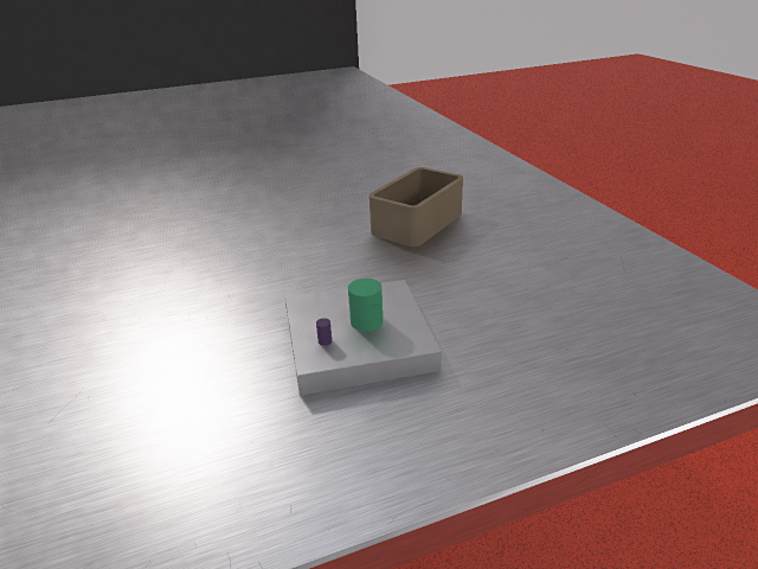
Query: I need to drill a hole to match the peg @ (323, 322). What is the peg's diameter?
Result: 1.0 cm
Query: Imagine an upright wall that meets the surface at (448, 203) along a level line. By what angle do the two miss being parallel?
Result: 0 degrees
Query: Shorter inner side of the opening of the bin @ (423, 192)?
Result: 4.9 cm
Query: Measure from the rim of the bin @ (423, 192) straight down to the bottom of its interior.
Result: 3.6 cm
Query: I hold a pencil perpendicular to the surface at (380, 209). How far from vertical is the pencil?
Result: 90 degrees
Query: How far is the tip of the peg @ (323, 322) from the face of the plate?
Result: 1.6 cm
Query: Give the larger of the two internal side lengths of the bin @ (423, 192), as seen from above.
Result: 8.7 cm
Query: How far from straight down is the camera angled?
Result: 58 degrees
